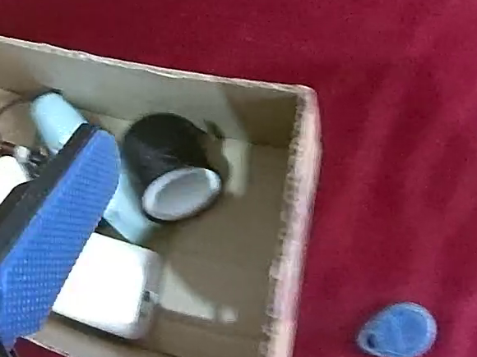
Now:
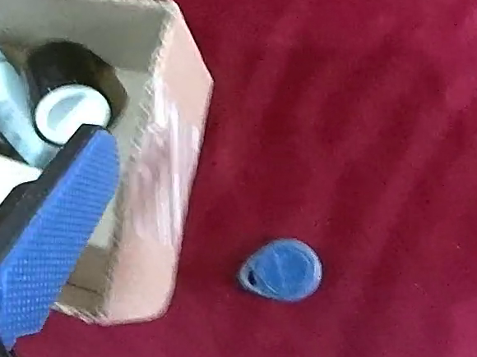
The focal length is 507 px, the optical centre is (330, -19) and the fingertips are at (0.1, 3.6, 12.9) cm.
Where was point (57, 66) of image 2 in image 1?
[166, 145]
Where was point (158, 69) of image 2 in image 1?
[299, 159]
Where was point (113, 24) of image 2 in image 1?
[228, 101]
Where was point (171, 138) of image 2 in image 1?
[301, 220]
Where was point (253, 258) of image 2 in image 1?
[371, 322]
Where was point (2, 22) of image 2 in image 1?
[89, 91]
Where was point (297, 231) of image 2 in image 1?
[411, 294]
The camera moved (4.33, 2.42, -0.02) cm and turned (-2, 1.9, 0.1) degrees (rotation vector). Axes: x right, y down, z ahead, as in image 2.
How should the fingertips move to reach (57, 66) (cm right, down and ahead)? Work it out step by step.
In image 1: (166, 145)
Lens distortion: too large to triangulate
Depth ≈ 19.5 cm
Right of the camera ≈ -11.8 cm
Down from the camera ≈ 3.7 cm
Offset = (right, down, depth) - fingertips = (-11.8, 3.7, 19.5) - (0.1, 3.6, 12.9) = (-11.9, 0.1, 6.6) cm
Between the fingers? no
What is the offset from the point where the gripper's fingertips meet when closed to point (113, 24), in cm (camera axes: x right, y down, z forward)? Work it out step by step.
In image 1: (228, 101)
Lens distortion: too large to triangulate
Depth ≈ 19.7 cm
Right of the camera ≈ -9.1 cm
Down from the camera ≈ 1.8 cm
Offset = (right, down, depth) - fingertips = (-9.1, 1.8, 19.7) - (0.1, 3.6, 12.9) = (-9.2, -1.8, 6.8) cm
Between the fingers? no
